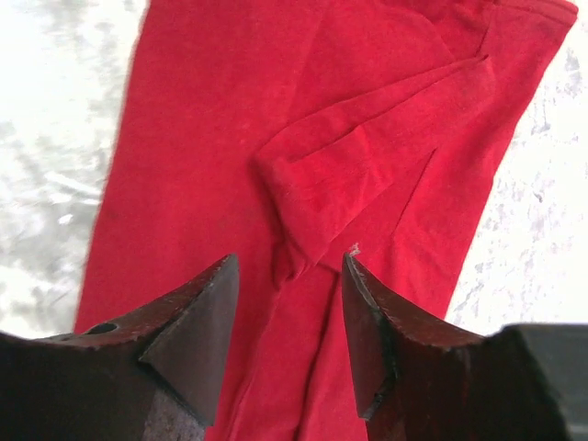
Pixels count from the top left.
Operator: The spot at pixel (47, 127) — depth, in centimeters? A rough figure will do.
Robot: It's about 17 cm away.
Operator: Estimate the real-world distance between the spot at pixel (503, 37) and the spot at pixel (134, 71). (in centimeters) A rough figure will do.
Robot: roughly 24 cm
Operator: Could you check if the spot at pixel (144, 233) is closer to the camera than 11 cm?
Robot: No
